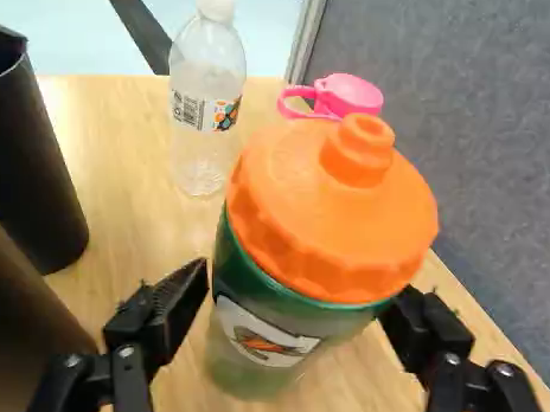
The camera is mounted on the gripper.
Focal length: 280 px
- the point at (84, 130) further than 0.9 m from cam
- No.
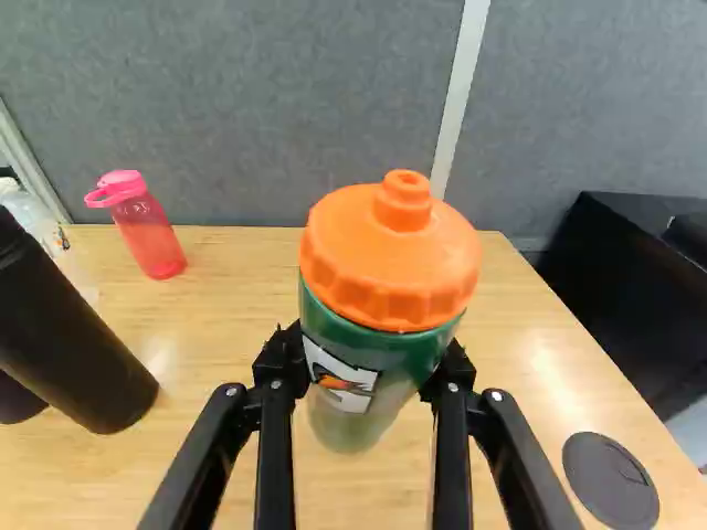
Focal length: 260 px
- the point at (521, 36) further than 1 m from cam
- No.
